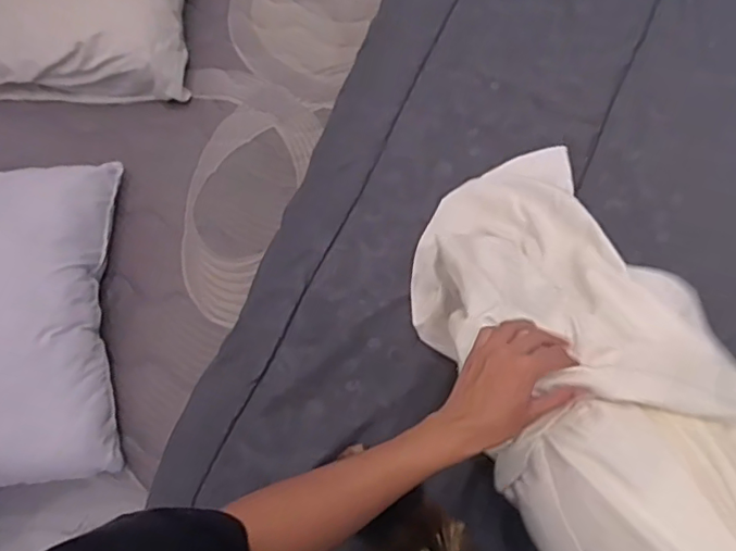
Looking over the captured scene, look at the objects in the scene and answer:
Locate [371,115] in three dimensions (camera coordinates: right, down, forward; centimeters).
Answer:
(0.6, -23.5, 92.7)

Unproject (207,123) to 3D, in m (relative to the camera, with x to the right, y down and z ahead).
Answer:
(-0.332, -0.311, 1.301)

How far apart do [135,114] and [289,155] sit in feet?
1.067

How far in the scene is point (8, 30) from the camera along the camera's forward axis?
120.3 centimetres

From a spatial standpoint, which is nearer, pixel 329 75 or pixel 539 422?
pixel 539 422

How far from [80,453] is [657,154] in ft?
3.331

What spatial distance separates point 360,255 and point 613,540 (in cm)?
48.8

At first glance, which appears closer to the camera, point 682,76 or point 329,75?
point 682,76

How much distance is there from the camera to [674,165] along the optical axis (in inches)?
34.83

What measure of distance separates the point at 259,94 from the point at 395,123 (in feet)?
1.621

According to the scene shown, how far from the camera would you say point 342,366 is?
789mm

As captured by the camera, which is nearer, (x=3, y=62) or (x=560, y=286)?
(x=560, y=286)

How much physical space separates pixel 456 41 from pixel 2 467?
0.980 m

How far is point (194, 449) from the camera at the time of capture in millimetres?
791

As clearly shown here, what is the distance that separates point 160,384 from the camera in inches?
44.02

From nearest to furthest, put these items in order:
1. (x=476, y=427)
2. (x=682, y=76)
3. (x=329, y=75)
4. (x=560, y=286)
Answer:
(x=476, y=427), (x=560, y=286), (x=682, y=76), (x=329, y=75)

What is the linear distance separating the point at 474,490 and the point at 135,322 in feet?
2.409

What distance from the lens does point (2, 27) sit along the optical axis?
1.199 m

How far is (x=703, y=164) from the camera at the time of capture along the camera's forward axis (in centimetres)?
87.9

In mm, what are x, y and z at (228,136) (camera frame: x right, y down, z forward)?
(-286, -283, 1293)

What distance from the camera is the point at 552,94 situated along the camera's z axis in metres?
0.921

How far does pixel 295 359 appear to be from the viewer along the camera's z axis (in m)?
0.784

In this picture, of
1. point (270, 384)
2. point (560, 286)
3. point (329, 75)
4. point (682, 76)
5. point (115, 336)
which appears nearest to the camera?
point (560, 286)
